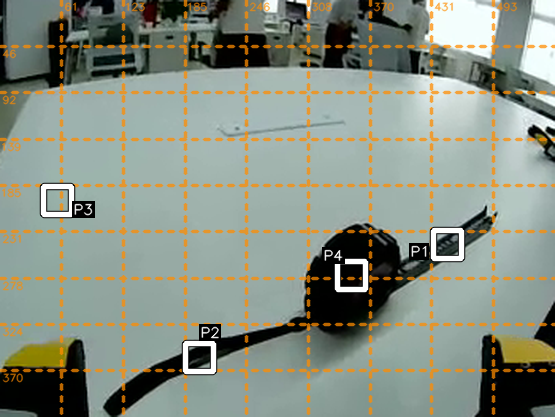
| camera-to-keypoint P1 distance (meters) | 0.379 |
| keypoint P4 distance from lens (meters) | 0.255 |
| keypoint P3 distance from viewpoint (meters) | 0.396 |
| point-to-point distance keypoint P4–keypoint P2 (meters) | 0.139 |
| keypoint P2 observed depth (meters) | 0.248 |
